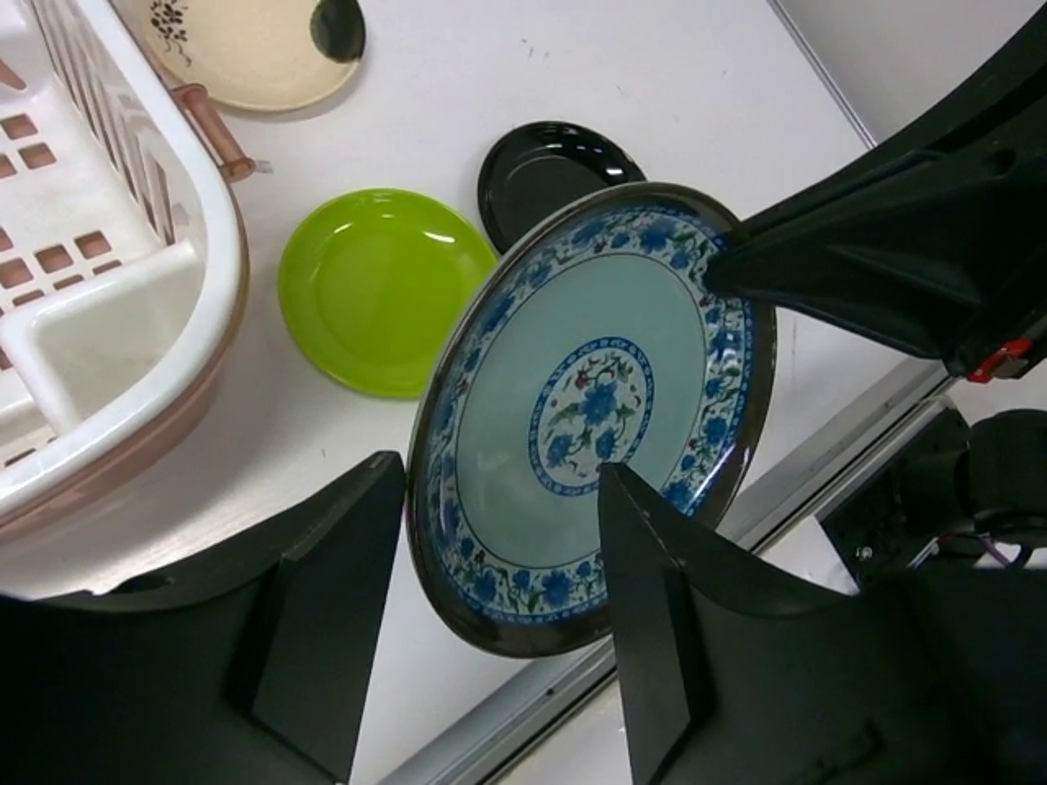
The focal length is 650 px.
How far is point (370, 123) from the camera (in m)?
0.474
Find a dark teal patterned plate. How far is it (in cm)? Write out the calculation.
Location: (594, 355)
Opposite edges: (473, 643), (707, 199)
Size in pixels = sqrt((707 - 473)**2 + (643 - 199)**2) = 502 px
True size ~ 14.5 cm
Depth = focal length * true size / size in pixels = 650 * 14.5 / 502 = 18.8 cm
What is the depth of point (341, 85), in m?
0.465
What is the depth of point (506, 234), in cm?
46.9
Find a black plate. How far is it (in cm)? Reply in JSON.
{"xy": [547, 164], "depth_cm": 50.7}
